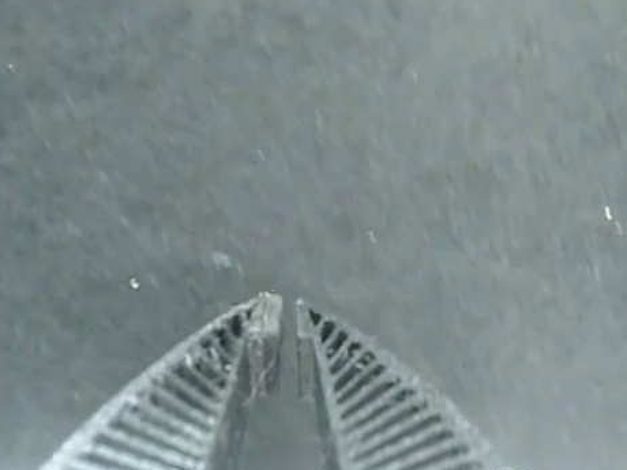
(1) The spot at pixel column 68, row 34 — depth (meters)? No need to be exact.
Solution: 0.16
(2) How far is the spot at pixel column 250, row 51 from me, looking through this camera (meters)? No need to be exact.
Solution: 0.16
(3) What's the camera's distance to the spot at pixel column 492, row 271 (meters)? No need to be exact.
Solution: 0.15
